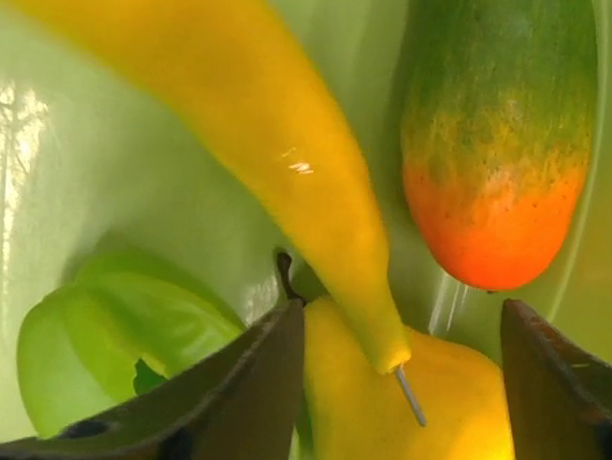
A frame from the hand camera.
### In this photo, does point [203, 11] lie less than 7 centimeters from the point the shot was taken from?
No.

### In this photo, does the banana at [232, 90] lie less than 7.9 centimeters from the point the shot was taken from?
No.

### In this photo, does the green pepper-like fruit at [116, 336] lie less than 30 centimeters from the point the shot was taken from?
Yes.

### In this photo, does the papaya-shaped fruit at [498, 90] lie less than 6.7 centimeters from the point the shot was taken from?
No.

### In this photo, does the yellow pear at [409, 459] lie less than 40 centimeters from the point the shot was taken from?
Yes.

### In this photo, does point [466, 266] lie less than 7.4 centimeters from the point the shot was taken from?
No.

